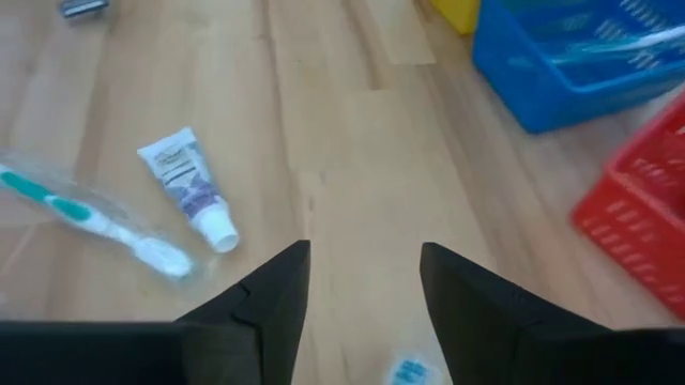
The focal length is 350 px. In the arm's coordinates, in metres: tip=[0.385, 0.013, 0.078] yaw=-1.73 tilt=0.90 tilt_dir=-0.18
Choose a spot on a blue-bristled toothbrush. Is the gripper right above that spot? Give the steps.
Blue-bristled toothbrush: at (165, 258)
Spot straight below the gripper: (354, 316)
Error right in the picture ≈ -0.099 m
Error up in the picture ≈ 0.024 m
Picture right, in the arm's axes = (cos(yaw), sin(yaw)) = (cos(-1.73), sin(-1.73)) = (-0.159, -0.987)
Picture up, in the arm's axes = (-sin(yaw), cos(yaw)) = (0.987, -0.159)
Move = error right · picture right + error up · picture up = -0.099 · (-0.159, -0.987) + 0.024 · (0.987, -0.159) = (0.039, 0.094) m
New position = tip + move = (0.385, 0.013) + (0.039, 0.094) = (0.424, 0.107) m
Distance to move = √(0.039² + 0.094²) = 0.102 m
Lined up (within 0.02 m)? 0.102 ≥ 0.02, so no
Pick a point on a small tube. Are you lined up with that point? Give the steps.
Small tube: at (172, 156)
Spot straight below the gripper: (354, 316)
Error right in the picture ≈ -0.116 m
Error up in the picture ≈ 0.096 m
Picture right, in the arm's axes = (cos(yaw), sin(yaw)) = (cos(-1.73), sin(-1.73)) = (-0.159, -0.987)
Picture up, in the arm's axes = (-sin(yaw), cos(yaw)) = (0.987, -0.159)
Move = error right · picture right + error up · picture up = -0.116 · (-0.159, -0.987) + 0.096 · (0.987, -0.159) = (0.113, 0.099) m
New position = tip + move = (0.385, 0.013) + (0.113, 0.099) = (0.498, 0.112) m
Distance to move = √(0.113² + 0.099²) = 0.150 m
Lined up (within 0.02 m)? 0.150 ≥ 0.02, so no
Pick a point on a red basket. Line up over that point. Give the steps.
Red basket: at (628, 214)
Spot straight below the gripper: (354, 316)
Error right in the picture ≈ 0.141 m
Error up in the picture ≈ 0.044 m
Picture right, in the arm's axes = (cos(yaw), sin(yaw)) = (cos(-1.73), sin(-1.73)) = (-0.159, -0.987)
Picture up, in the arm's axes = (-sin(yaw), cos(yaw)) = (0.987, -0.159)
Move = error right · picture right + error up · picture up = 0.141 · (-0.159, -0.987) + 0.044 · (0.987, -0.159) = (0.021, -0.146) m
New position = tip + move = (0.385, 0.013) + (0.021, -0.146) = (0.406, -0.133) m
Distance to move = √(0.021² + (-0.146)²) = 0.148 m
Lined up before moving (within 0.02 m)? 0.148 ≥ 0.02, so no
